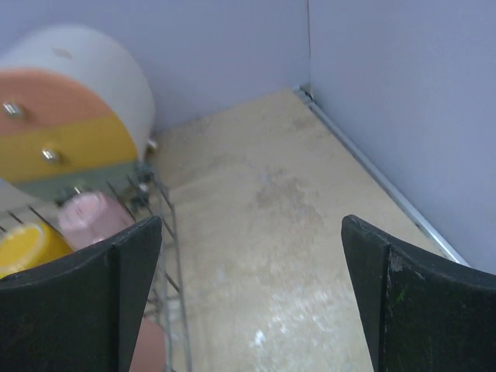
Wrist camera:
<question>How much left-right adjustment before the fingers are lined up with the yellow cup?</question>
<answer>Left 11.0 inches.</answer>
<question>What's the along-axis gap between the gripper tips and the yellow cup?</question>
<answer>3.9 inches.</answer>
